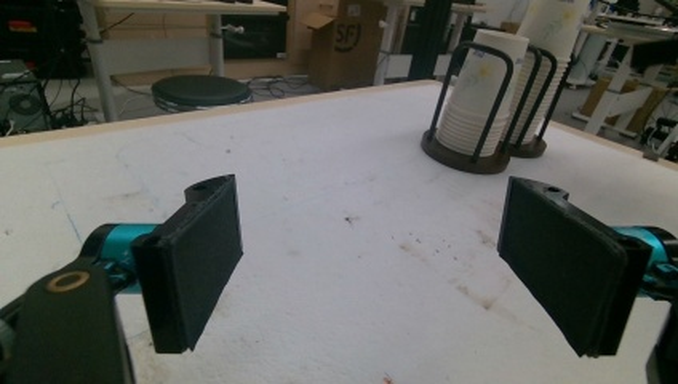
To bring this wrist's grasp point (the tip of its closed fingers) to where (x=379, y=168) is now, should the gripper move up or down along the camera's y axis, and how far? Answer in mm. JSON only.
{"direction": "up", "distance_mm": 32}

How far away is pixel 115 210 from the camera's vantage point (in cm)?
25.9

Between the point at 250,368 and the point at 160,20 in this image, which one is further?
the point at 160,20

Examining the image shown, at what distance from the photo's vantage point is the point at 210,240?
0.073 meters

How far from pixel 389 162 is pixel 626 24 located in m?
1.884

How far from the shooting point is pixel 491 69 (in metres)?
0.359

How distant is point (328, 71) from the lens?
8.876 ft

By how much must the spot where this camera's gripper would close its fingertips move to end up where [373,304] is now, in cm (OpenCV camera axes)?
(1.2, 6.3, 10.3)

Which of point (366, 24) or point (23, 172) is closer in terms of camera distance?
point (23, 172)

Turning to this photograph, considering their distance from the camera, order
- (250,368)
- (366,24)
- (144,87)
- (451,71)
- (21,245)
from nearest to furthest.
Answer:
(250,368)
(21,245)
(451,71)
(144,87)
(366,24)

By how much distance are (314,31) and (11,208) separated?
2.850 metres

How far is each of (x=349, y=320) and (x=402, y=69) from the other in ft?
8.034

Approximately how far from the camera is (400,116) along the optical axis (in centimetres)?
52.6

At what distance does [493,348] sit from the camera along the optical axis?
0.201m

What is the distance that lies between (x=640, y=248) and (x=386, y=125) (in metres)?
0.432

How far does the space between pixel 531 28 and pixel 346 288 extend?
15.16 inches

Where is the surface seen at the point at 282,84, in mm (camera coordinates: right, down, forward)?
(-458, -868, 2789)

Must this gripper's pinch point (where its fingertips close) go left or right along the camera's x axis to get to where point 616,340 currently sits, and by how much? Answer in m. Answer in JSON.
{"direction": "right", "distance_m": 0.047}

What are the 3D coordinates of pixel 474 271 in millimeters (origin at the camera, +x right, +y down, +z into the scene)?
(99, 58, 255)

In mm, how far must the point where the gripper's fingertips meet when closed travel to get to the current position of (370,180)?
236

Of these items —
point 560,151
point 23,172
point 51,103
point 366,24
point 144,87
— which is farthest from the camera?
point 366,24

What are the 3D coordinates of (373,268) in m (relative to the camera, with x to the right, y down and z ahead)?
(0.024, 0.053, 0.244)

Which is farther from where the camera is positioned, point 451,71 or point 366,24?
point 366,24

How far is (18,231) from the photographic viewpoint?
9.00 inches

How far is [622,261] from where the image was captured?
0.212ft

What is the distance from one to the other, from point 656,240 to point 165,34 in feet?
7.645

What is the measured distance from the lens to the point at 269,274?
22.7cm
